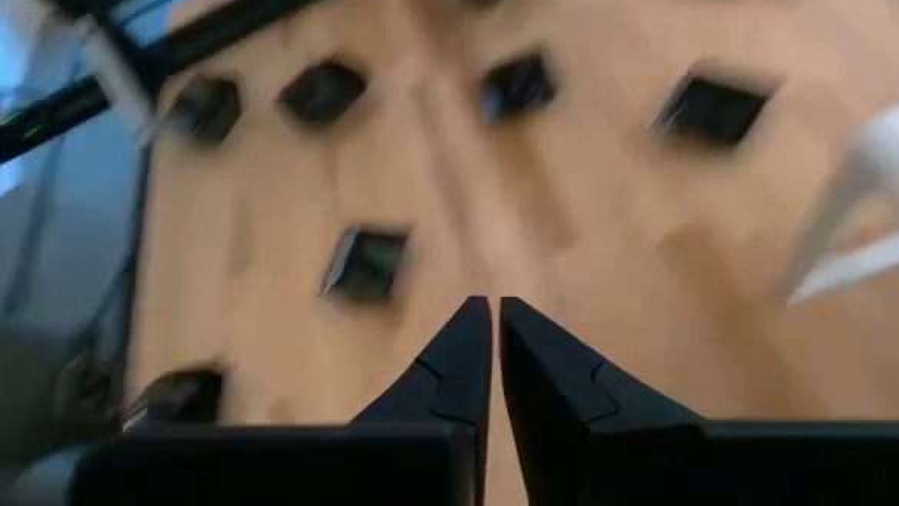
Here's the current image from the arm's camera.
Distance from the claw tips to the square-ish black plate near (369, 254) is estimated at 30.3 cm.
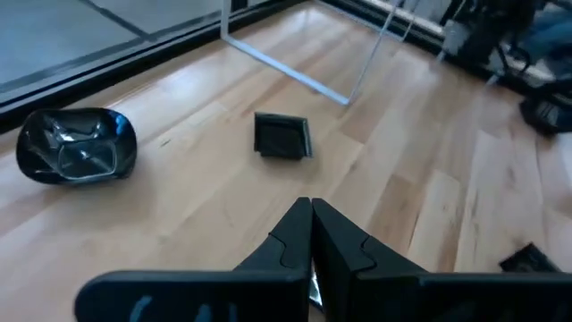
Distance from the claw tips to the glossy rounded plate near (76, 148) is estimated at 23.7 cm.
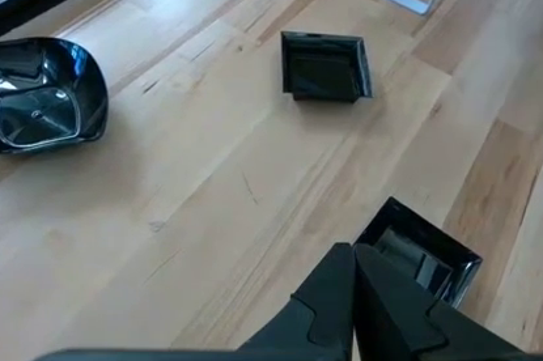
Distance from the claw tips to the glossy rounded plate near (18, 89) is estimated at 24.5 cm.
